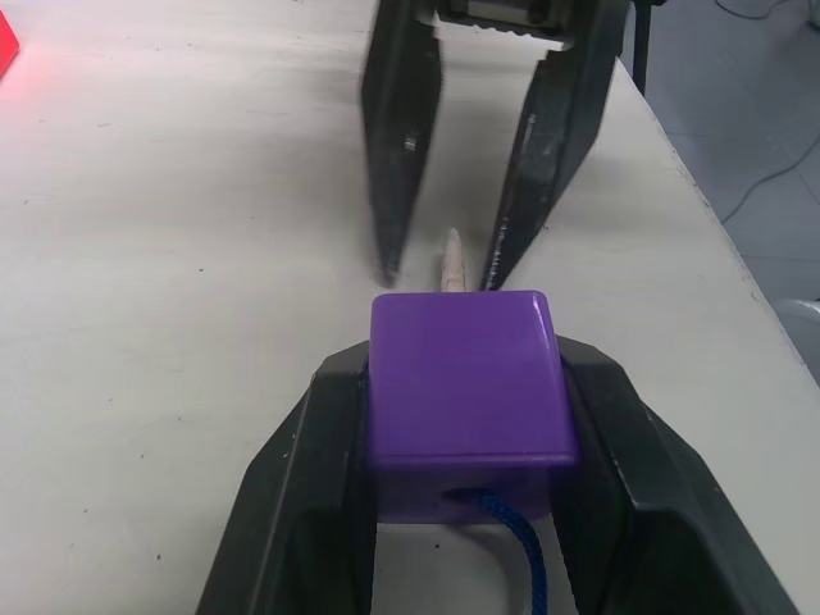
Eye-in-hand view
* **true width of the purple block (meters):** 0.029
* **the purple block depth (meters):** 0.074
